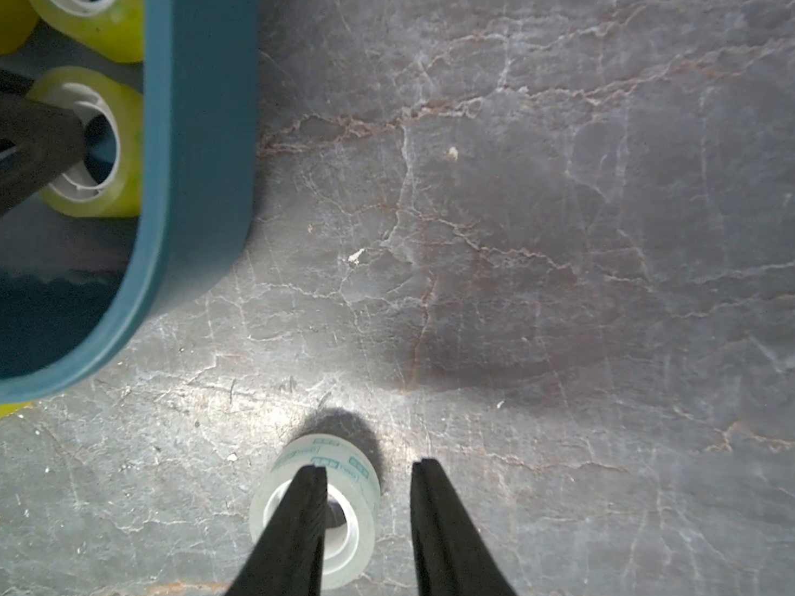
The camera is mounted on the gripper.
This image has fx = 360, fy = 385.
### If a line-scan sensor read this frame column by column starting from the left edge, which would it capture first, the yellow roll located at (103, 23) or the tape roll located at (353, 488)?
the yellow roll

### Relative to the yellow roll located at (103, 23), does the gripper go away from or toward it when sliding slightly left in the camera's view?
toward

